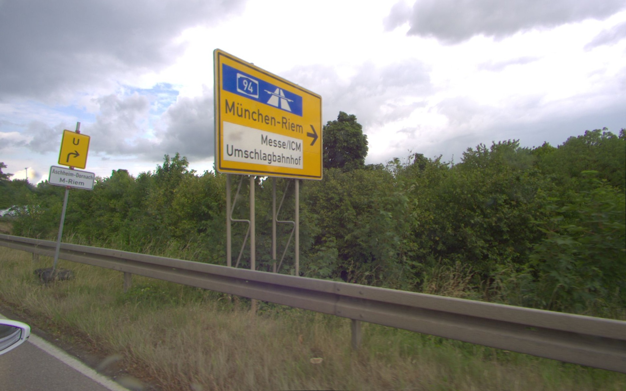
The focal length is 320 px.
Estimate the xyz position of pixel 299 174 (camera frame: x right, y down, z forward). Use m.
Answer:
(-0.23, -0.44, 5.31)

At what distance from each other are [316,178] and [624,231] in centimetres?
414

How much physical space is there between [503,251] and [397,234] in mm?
8132

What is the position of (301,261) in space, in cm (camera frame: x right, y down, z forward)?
(-51, 253, 1396)

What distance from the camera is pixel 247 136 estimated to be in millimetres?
4375

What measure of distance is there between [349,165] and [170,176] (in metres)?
12.6

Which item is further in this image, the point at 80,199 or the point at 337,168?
the point at 80,199

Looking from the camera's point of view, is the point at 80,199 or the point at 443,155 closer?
the point at 443,155

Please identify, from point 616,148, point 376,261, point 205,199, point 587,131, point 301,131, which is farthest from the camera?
point 587,131

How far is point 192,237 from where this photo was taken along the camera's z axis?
58.5 feet

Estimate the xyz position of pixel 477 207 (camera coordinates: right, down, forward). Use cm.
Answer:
(585, 19, 1143)

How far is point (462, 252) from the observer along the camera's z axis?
11.9 metres

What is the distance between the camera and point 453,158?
13204 millimetres

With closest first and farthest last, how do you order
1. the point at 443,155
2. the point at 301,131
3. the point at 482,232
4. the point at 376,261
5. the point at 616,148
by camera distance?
the point at 301,131, the point at 482,232, the point at 376,261, the point at 443,155, the point at 616,148

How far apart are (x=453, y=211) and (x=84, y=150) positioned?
37.0ft

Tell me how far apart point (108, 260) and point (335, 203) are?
10267 millimetres

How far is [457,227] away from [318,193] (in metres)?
6.32

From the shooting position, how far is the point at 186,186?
2049 cm

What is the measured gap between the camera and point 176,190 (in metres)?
20.0

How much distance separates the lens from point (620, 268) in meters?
3.59

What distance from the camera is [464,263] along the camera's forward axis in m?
11.2

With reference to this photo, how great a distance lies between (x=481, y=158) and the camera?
1657 inches

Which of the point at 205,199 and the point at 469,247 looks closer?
the point at 469,247
